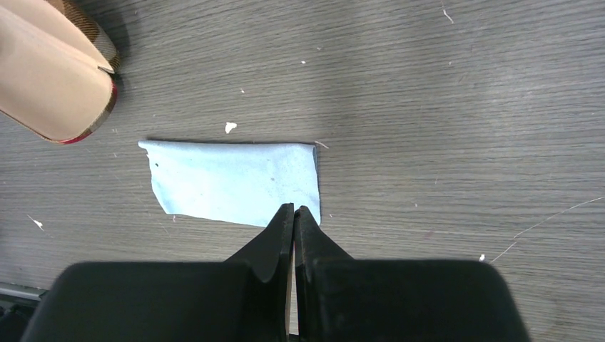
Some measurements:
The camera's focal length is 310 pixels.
Distance of point column 102, row 54 from the lens? Give it in cm. Round it. Digits only. Answer: 19
Please compute the straight-line distance between point column 102, row 54 and point column 521, row 247. Give it in cm. Round it. Digits only. Answer: 28
Looking at this photo, is point column 521, row 247 farther from the camera than point column 90, row 69? Answer: no
